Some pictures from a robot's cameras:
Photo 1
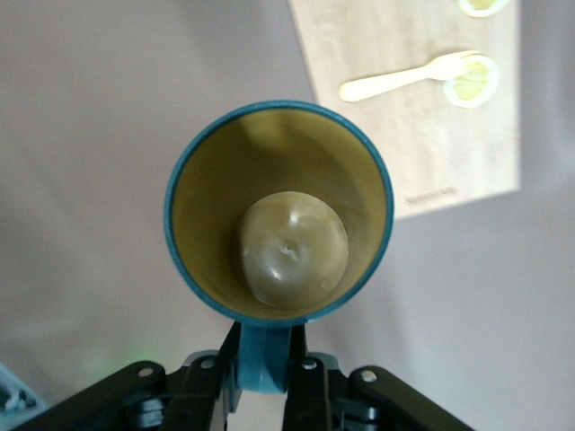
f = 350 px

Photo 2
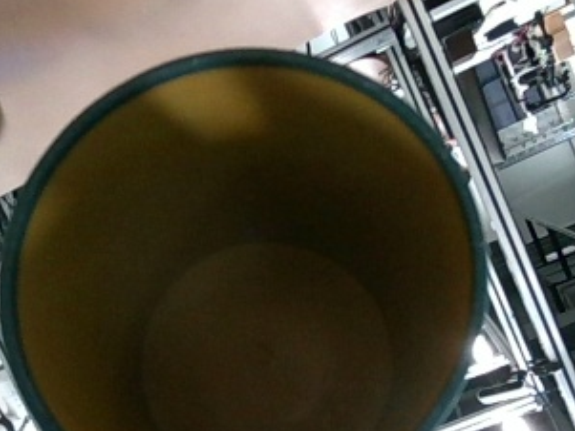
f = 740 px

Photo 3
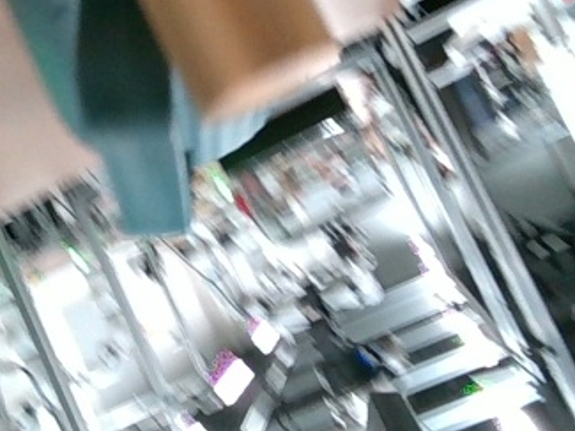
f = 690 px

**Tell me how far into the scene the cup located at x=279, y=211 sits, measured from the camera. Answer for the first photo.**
Roughly 184 mm.

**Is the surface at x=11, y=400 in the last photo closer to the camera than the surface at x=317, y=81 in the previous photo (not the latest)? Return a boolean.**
False

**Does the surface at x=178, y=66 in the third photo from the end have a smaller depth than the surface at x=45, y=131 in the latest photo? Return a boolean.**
True

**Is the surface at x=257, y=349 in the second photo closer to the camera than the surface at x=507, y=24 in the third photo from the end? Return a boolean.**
True

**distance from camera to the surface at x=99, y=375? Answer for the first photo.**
Roughly 746 mm.

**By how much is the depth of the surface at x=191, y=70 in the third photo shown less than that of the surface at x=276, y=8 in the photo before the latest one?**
1182 mm.

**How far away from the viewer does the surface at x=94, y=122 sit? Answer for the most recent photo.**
Roughly 149 mm.

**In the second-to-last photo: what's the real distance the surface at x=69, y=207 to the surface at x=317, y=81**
Roughly 47 mm.

